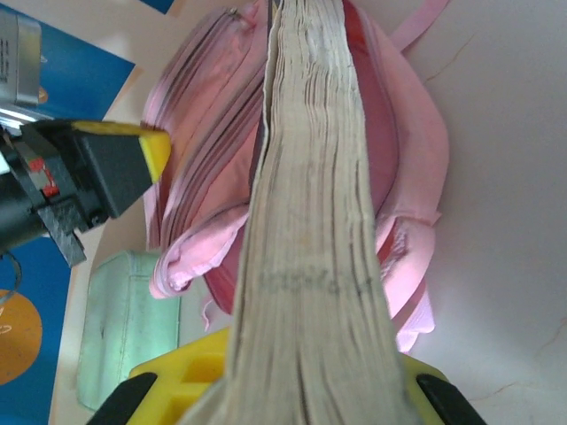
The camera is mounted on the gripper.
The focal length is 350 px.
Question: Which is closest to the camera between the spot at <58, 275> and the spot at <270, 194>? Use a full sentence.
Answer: Between the spot at <58, 275> and the spot at <270, 194>, the one closer to the camera is the spot at <270, 194>.

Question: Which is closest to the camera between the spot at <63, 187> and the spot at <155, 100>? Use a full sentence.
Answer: Between the spot at <63, 187> and the spot at <155, 100>, the one closer to the camera is the spot at <63, 187>.

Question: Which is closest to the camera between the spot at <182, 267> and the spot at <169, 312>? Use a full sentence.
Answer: Between the spot at <182, 267> and the spot at <169, 312>, the one closer to the camera is the spot at <182, 267>.

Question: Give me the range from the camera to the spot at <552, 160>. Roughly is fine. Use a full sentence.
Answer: The range from the camera to the spot at <552, 160> is 223 millimeters.

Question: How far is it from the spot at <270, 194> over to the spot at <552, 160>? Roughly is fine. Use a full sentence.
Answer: The actual distance between the spot at <270, 194> and the spot at <552, 160> is close to 238 millimeters.

